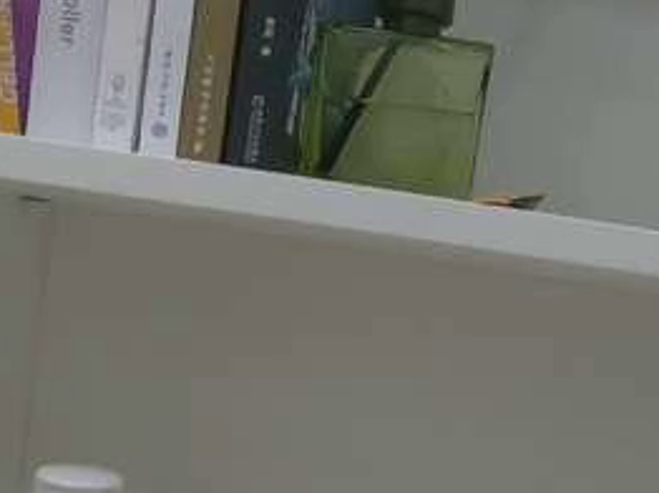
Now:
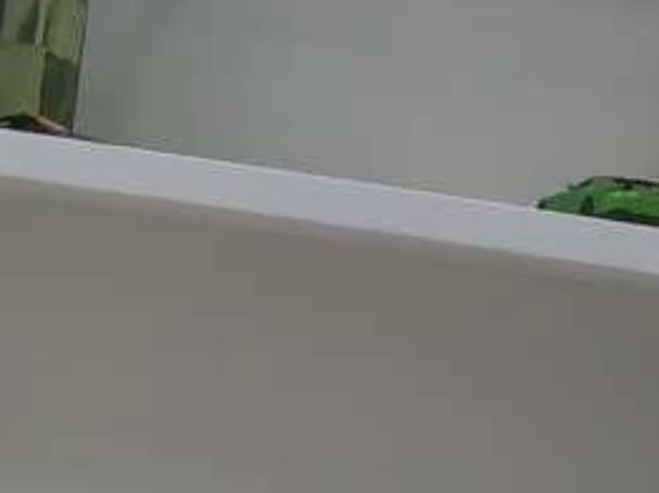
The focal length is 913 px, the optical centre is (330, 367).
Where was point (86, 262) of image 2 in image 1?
[426, 315]
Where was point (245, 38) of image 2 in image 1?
[589, 96]
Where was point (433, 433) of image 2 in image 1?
out of view
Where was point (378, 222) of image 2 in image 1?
out of view
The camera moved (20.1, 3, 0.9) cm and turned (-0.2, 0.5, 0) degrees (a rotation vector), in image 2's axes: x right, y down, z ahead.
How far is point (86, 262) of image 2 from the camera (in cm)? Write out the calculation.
Match in image 1: (426, 315)
Lens distortion: small
With the camera's turn undone = (426, 315) rotated by (0.2, -0.5, 0) degrees = (418, 312)
Disparity in x = 418 − 86 = 332 px
Pixels from centre = 418 − 330 = 88 px
Depth = (focal length × move right − pixels from centre × move ahead) ÷ disparity = (913 × 20.1 − 88 × 0.9) ÷ 332 = (18351.3 − 79.2) ÷ 332 = 18272.1 ÷ 332 = 55.0 cm
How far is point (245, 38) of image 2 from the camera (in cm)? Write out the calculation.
Match in image 1: (589, 96)
Lens distortion: small
With the camera's turn undone = (589, 96) rotated by (0.2, -0.5, 0) degrees = (581, 93)
Disparity in x = 581 − 245 = 336 px
Pixels from centre = 581 − 330 = 251 px
Depth = (focal length × move right − pixels from centre × move ahead) ÷ disparity = (913 × 20.1 − 251 × 0.9) ÷ 336 = (18351.3 − 225.9) ÷ 336 = 18125.4 ÷ 336 = 53.9 cm
